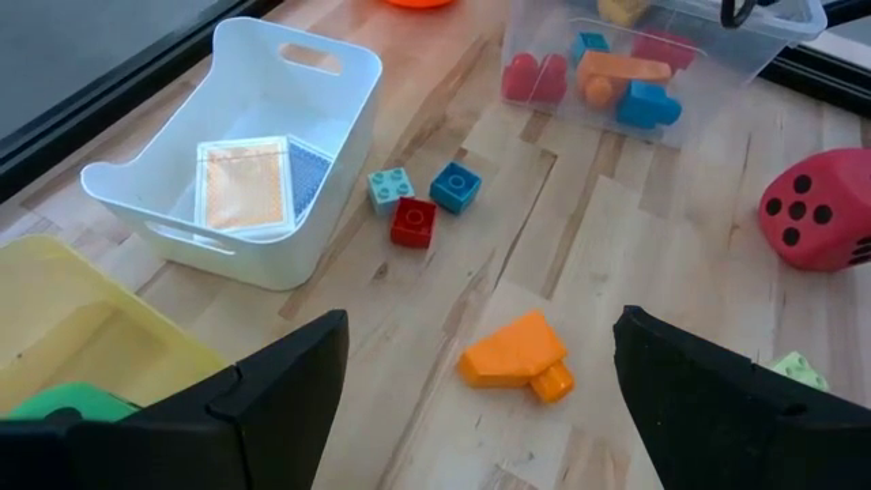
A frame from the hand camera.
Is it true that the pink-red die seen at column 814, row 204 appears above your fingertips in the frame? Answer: yes
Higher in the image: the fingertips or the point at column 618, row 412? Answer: the fingertips
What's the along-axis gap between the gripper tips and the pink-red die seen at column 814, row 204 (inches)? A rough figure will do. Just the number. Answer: 10
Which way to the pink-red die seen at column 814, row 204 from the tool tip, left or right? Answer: right
